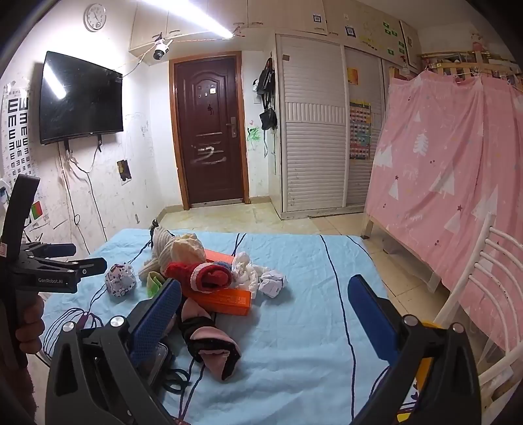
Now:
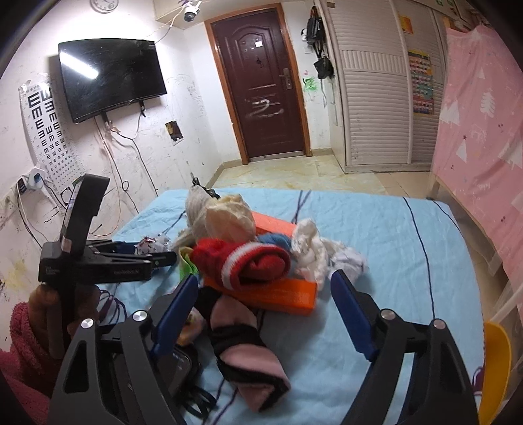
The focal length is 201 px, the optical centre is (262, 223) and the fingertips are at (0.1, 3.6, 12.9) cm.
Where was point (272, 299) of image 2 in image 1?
[220, 301]
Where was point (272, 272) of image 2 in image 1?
[221, 280]
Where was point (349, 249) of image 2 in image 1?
[272, 270]
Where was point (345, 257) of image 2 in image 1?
[269, 275]
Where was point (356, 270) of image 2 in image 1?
[277, 283]
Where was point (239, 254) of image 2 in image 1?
[201, 267]
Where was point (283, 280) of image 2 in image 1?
[227, 289]
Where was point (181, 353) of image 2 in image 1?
[159, 343]
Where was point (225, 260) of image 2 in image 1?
[192, 271]
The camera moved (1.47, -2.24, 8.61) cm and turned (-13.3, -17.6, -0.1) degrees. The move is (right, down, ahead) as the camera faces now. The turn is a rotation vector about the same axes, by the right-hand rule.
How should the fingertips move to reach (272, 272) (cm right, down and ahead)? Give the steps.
Match in image 1: (221, 280)
Lens distortion: small
Corrected for the turn = (221, 280) rotated by (13.3, 17.6, 0.1) degrees = (284, 231)
Shift in y = 231 − 272 = -41 px
Pixels from centre = 231 − 223 = 8 px
Depth = (focal length × move down − pixels from centre × move ahead) ÷ shift = (201 × (-2.24) − 8 × 8.61) ÷ (-41) = (-450.24 − 68.88) ÷ (-41) = -519.12 ÷ (-41) = 12.7 cm
Right of the camera = (x − centre x) × depth ÷ focal length = (272 − 262) × 12.7 ÷ 201 = 0.6 cm
Down from the camera = (y − centre y) × depth ÷ focal length = (272 − 223) × 12.7 ÷ 201 = 3.1 cm
From the fingertips = (right, down, depth) − fingertips = (0.6, 3.1, 12.7) − (0.1, 3.6, 12.9) = (0.5, -0.5, -0.2) cm
Would closing now pinch that exact spot? yes
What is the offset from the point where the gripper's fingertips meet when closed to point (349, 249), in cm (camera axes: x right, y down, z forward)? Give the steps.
Match in image 1: (272, 270)
Lens distortion: small
Corrected for the turn = (272, 270) rotated by (13.3, 17.6, 0.1) degrees = (336, 224)
Shift in y = 224 − 249 = -25 px
Pixels from centre = 224 − 223 = 1 px
Depth = (focal length × move down − pixels from centre × move ahead) ÷ shift = (201 × (-2.24) − 1 × 8.61) ÷ (-25) = (-450.24 − 8.61) ÷ (-25) = -458.85 ÷ (-25) = 18.4 cm
Right of the camera ≈ 8.6 cm
Down from the camera ≈ 2.6 cm
From the fingertips = (right, down, depth) − fingertips = (8.6, 2.6, 18.4) − (0.1, 3.6, 12.9) = (8.5, -1.0, 5.5) cm
Would closing now pinch that exact spot? no
